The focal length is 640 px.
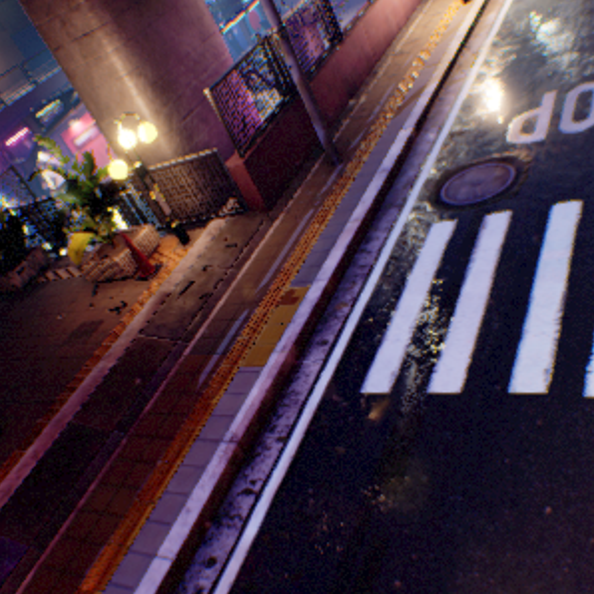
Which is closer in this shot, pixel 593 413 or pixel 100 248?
pixel 593 413

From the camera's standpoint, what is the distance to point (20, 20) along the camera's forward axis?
2271 inches

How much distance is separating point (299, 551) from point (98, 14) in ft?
29.2

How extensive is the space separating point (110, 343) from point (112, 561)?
386cm

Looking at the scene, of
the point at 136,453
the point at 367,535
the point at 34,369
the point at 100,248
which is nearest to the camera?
the point at 367,535

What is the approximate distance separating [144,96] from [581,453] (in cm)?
903

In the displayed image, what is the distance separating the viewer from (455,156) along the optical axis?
10.2 m

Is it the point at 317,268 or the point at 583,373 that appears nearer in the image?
the point at 583,373

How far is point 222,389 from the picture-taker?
24.7ft

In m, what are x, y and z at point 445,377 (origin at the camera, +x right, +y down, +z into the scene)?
(1.50, 0.84, 6.45)

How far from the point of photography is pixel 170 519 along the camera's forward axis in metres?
6.17

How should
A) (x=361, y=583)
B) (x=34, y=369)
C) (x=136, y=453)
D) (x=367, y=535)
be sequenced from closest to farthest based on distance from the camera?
(x=361, y=583)
(x=367, y=535)
(x=136, y=453)
(x=34, y=369)

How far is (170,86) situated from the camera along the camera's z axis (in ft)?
37.9

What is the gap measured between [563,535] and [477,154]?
6.65 meters

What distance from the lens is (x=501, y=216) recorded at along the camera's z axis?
27.4ft

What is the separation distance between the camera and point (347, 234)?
30.4 feet

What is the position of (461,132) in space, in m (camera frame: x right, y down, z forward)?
(2.71, -2.69, 10.82)

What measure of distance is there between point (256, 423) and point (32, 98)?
32436mm

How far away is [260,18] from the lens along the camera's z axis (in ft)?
171

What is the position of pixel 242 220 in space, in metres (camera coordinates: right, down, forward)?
(-0.94, -1.27, 10.87)

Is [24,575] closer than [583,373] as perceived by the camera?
No

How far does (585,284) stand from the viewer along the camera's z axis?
6690 mm

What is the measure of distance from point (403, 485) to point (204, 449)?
2.29m
